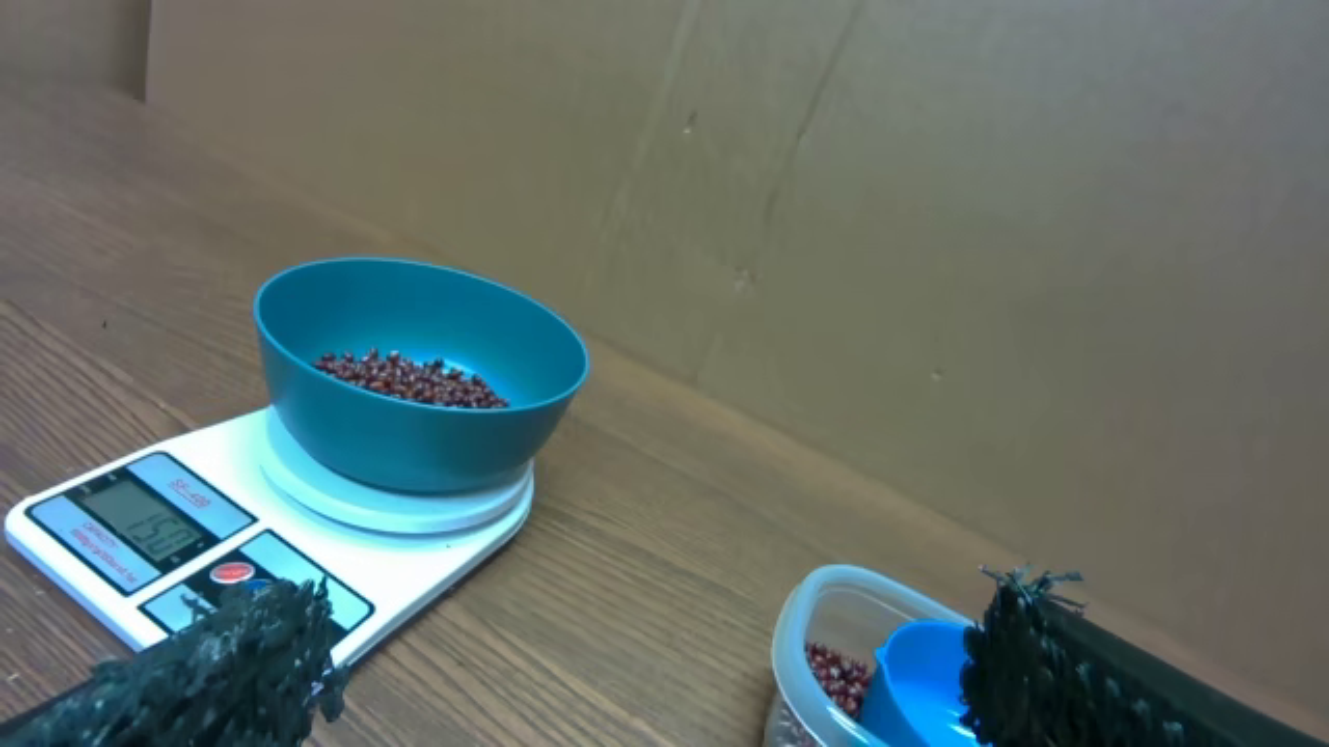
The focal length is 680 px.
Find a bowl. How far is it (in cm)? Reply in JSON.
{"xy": [354, 303], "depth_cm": 39.9}
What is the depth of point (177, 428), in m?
0.37
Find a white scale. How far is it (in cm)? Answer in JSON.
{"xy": [214, 511], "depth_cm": 30.1}
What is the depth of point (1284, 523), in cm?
50.9
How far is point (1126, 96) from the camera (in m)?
0.49
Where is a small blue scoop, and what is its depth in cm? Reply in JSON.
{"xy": [929, 667], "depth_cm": 30.9}
